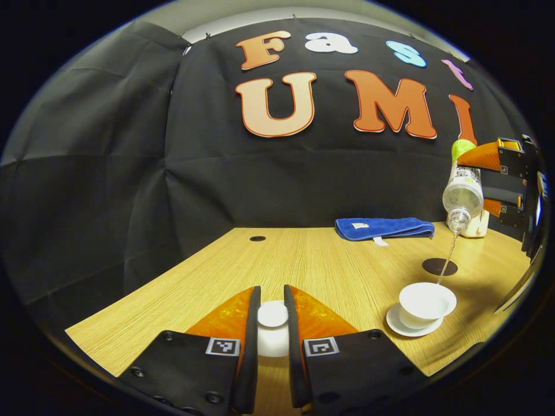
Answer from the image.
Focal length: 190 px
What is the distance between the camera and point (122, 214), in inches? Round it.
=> 18 in
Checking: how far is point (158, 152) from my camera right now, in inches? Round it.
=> 23 in
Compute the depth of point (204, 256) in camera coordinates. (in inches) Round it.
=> 19 in
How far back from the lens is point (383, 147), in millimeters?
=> 587 mm
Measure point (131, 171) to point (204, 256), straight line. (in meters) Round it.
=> 0.42 m
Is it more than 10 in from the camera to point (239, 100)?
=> yes
